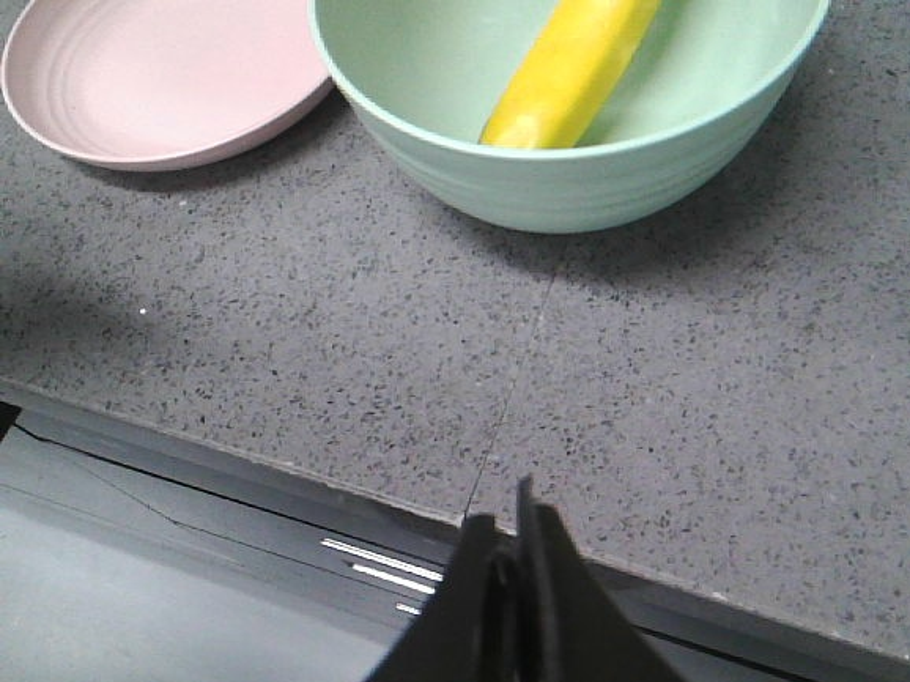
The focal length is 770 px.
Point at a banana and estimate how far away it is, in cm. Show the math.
Pixel: (564, 79)
Endpoints: (532, 48), (608, 95)
Size in the image = sqrt((608 - 532)^2 + (95 - 48)^2) = 89 px
Physical size ≈ 3.8 cm
Distance = focal length * physical size / size in the image = 770 * 3.8 / 89 = 32.9 cm
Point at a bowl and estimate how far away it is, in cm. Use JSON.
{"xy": [421, 70], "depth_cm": 36.5}
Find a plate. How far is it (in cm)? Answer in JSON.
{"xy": [131, 85], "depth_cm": 42.7}
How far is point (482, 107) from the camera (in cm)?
37.9
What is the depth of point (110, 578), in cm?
119.3
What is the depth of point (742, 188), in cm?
35.7
